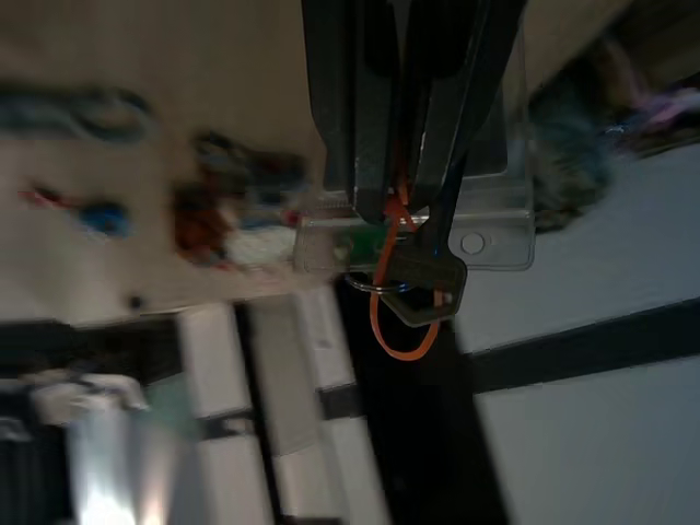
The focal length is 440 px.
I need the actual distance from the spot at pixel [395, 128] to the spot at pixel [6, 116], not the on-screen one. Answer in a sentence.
I get 17.2 inches.
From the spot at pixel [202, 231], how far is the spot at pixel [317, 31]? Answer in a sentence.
The distance is about 21.6 inches.
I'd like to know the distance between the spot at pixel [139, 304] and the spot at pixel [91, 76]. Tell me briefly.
Somewhere around 31.0 inches.
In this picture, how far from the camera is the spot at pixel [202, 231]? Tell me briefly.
22.7 inches.
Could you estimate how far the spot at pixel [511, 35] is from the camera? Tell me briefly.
Estimated at 2.5 inches.
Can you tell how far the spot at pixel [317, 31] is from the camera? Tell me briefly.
Approximately 2.5 inches.
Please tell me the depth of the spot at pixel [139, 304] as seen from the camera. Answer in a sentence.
I'd say 41.3 inches.
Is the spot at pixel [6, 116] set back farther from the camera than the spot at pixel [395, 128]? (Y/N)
Y.
